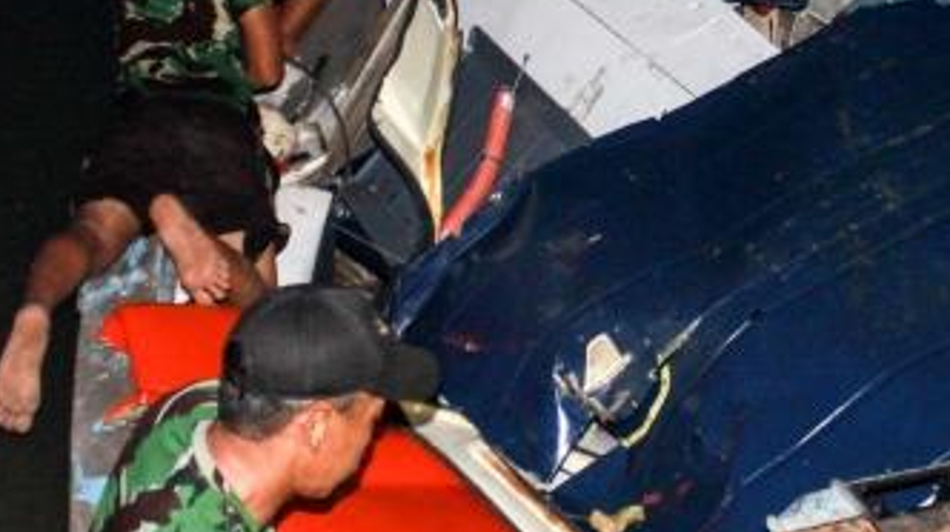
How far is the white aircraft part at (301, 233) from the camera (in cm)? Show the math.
Opposite edges: (305, 185), (290, 285)
Real size ≈ 30.4 cm
Size in the image = √((305 − 290)² + (285 − 185)²) = 101 px
Focal length ≈ 1630 px
Depth = focal length × real size ÷ size in the image = 1630 × 30.4 ÷ 101 = 490.6 cm
